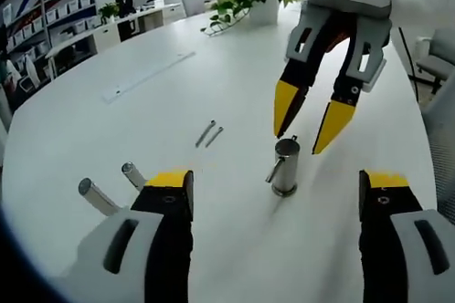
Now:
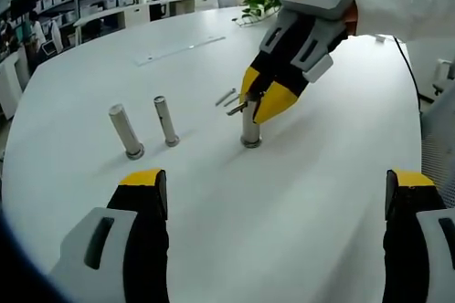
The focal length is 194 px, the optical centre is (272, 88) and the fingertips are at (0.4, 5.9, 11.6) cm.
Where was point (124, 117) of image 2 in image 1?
[95, 190]
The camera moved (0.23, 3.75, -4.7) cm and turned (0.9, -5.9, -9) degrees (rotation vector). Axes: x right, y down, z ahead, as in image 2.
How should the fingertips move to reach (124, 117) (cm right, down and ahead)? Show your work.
Match in image 1: (95, 190)
Lens distortion: too large to triangulate
Depth by eye ≈ 15.8 cm
Right of the camera ≈ -15.5 cm
Down from the camera ≈ 3.1 cm
Offset = (right, down, depth) − fingertips = (-15.5, 3.1, 15.8) − (0.4, 5.9, 11.6) = (-15.9, -2.8, 4.2) cm
If I closed now, would that point be between the fingertips? no
